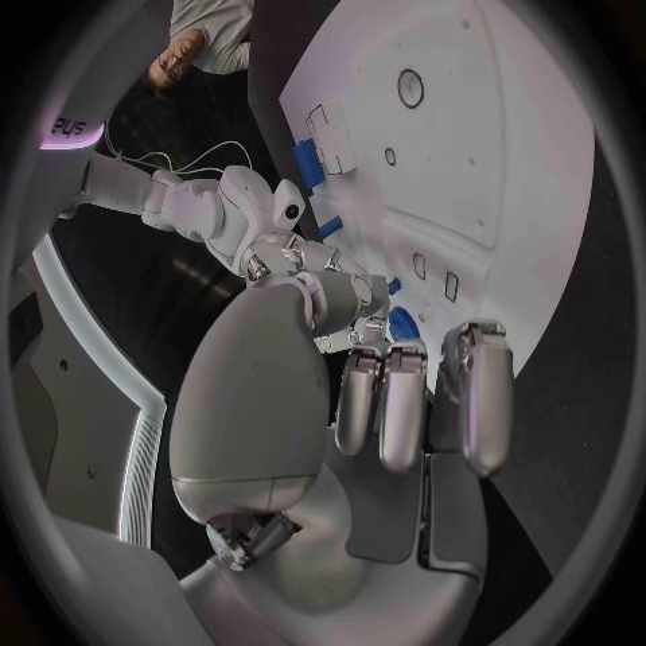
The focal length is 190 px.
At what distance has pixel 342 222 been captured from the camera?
257 millimetres

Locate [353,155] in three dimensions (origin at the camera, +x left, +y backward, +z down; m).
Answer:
(-0.030, -0.171, -0.150)

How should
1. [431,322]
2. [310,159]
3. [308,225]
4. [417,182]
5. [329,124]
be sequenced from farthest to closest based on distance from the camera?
1. [308,225]
2. [310,159]
3. [431,322]
4. [329,124]
5. [417,182]

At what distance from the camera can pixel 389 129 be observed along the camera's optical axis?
4.19 inches

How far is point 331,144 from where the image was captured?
166 mm

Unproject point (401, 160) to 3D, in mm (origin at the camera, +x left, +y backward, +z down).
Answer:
(-59, -115, -102)

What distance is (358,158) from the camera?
167 millimetres

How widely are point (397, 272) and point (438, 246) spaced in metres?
0.072

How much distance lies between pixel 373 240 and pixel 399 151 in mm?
119

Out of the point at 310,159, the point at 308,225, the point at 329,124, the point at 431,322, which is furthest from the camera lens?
the point at 308,225

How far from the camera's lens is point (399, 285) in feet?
0.721

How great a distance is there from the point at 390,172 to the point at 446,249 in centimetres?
7.0

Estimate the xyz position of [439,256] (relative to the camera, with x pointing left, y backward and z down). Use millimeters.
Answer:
(-94, -131, -45)

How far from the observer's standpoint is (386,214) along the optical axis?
0.178 metres

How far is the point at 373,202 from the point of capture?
0.188 metres

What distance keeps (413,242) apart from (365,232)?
0.096 m

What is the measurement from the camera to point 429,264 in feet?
0.478

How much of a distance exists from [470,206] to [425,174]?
0.037m

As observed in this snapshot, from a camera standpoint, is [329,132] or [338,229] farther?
[338,229]

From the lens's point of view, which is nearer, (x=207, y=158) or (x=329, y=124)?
(x=329, y=124)

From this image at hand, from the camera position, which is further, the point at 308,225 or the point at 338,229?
the point at 308,225

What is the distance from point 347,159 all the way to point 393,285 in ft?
0.436

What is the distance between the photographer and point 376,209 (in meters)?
0.191
